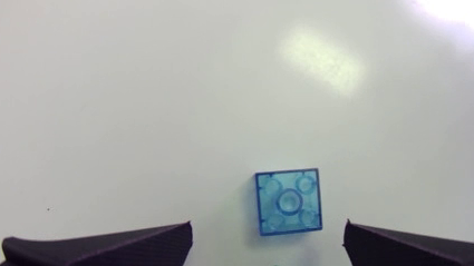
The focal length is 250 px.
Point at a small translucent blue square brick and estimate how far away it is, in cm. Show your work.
Position in the image: (286, 188)
Edges: (286, 170), (291, 232)
Apparent size = sqrt((291 - 286)^2 + (232 - 170)^2) = 62 px
True size: about 3.0 cm
Depth = focal length * true size / apparent size = 250 * 3.0 / 62 = 12.1 cm
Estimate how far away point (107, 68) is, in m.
0.137
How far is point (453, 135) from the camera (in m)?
0.148
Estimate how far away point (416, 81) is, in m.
0.148
